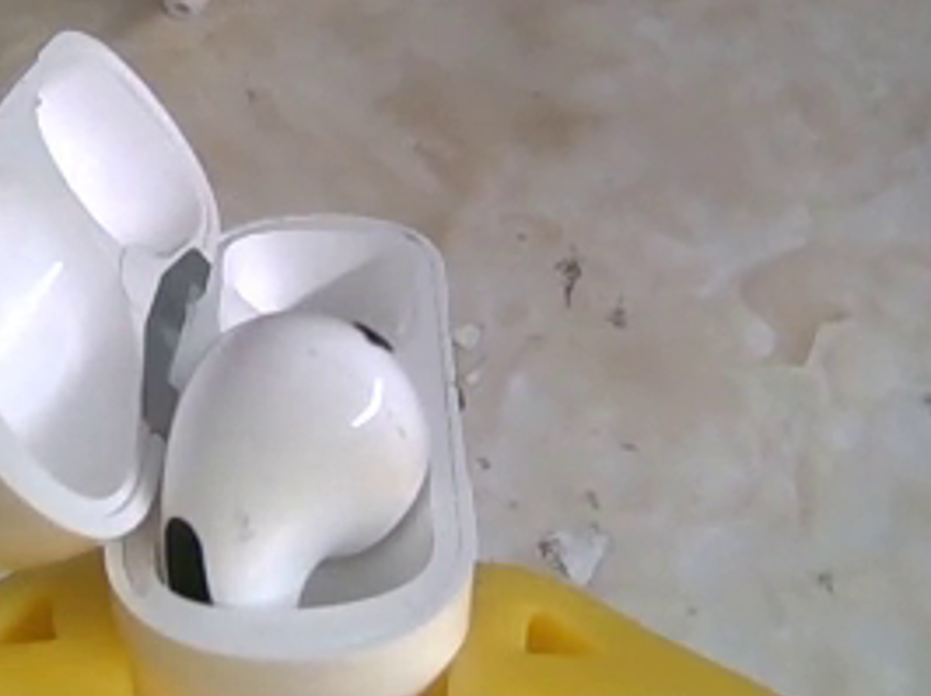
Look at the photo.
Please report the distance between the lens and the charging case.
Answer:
approximately 80 mm
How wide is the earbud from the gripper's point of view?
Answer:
approximately 14 mm
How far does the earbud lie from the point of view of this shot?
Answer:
approximately 76 mm
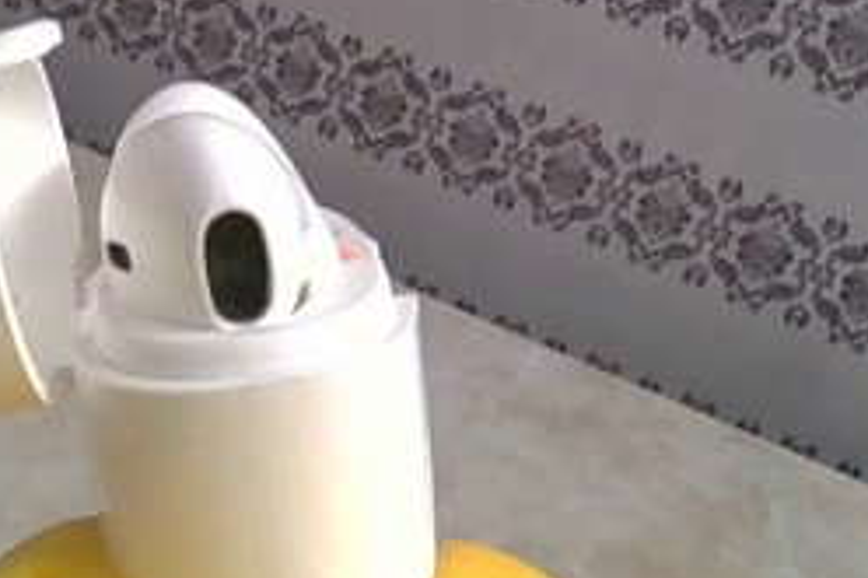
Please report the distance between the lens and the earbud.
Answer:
approximately 78 mm
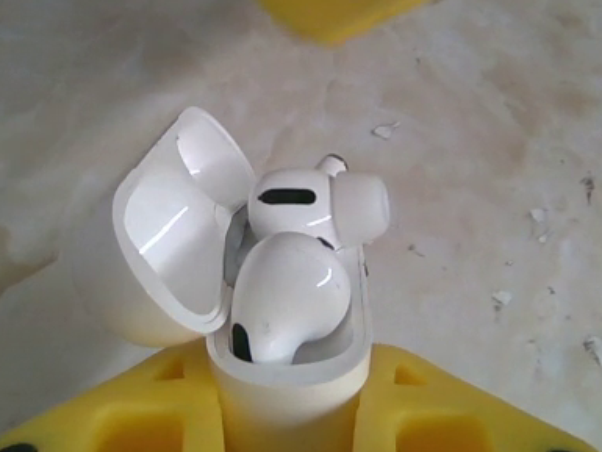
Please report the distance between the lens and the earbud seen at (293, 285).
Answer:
approximately 75 mm
